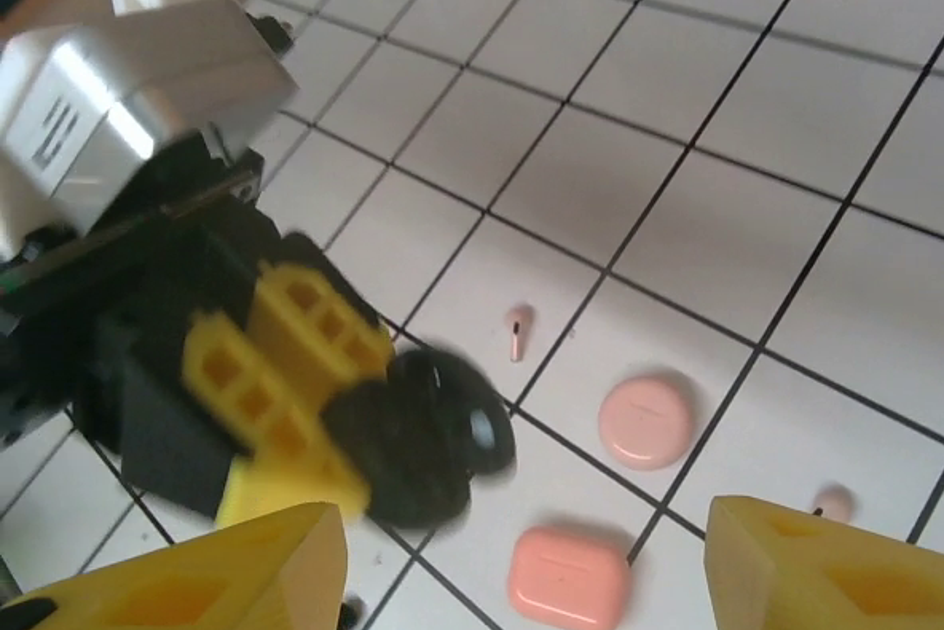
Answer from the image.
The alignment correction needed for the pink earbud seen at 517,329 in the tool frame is 0.2 cm right and 11.2 cm down.
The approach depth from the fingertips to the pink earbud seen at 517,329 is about 26.4 cm.
